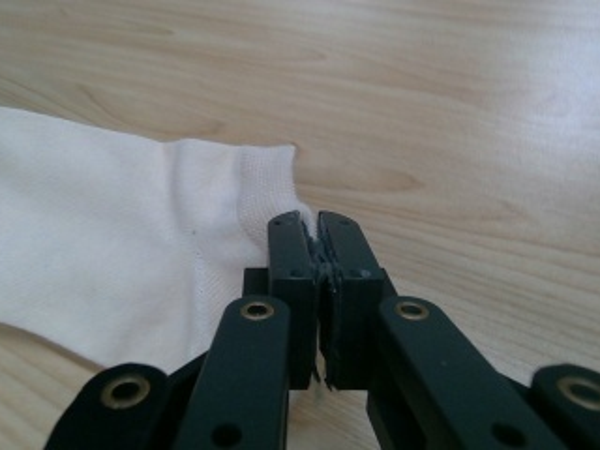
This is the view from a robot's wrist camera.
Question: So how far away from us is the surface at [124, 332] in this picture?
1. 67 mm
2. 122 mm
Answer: 2

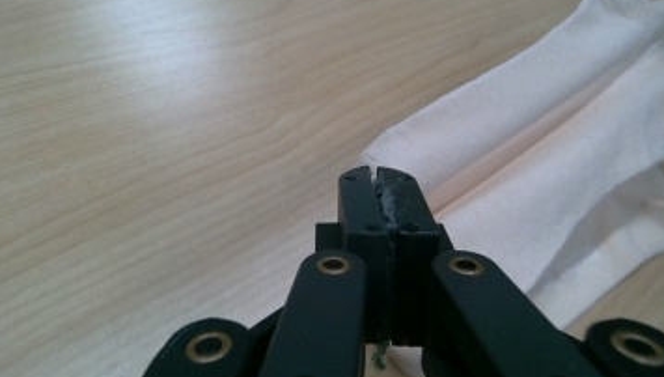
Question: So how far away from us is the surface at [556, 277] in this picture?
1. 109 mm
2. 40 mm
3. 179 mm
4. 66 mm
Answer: 3

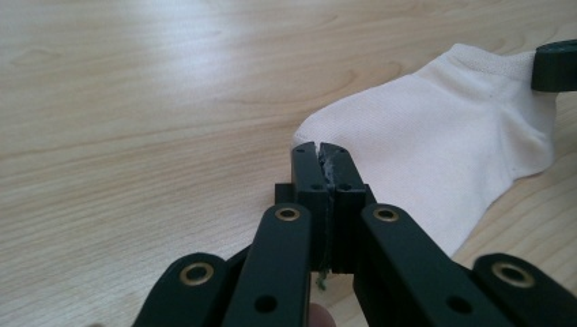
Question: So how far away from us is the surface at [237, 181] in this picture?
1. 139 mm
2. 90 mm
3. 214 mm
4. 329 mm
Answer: 1

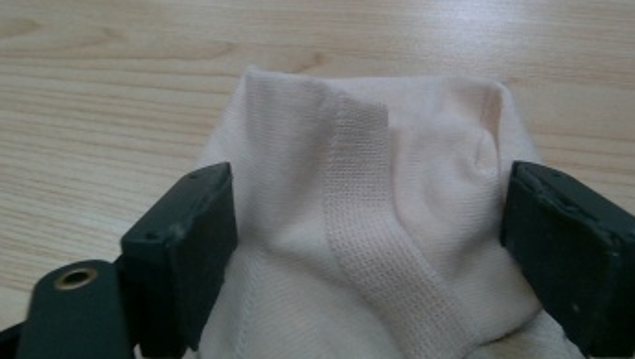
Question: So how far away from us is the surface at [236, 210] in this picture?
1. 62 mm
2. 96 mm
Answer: 2

